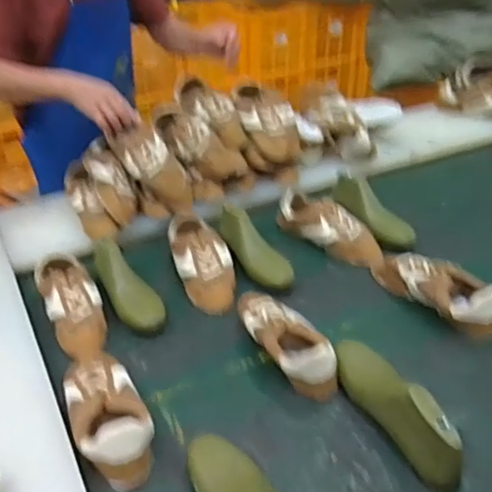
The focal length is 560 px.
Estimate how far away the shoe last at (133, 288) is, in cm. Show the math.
Endpoints: (94, 244), (162, 328)
True size ≈ 20.0 cm
Size in the image = √((162 − 94)² + (328 − 244)²) = 108 px
Distance = focal length × true size / size in the image = 560 × 20.0 / 108 = 103.7 cm
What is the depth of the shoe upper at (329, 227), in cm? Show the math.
Endpoints: (279, 199), (383, 256)
True size ≈ 24.4 cm
Size in the image = √((383 − 279)² + (256 − 199)²) = 119 px
Distance = focal length × true size / size in the image = 560 × 24.4 / 119 = 114.8 cm
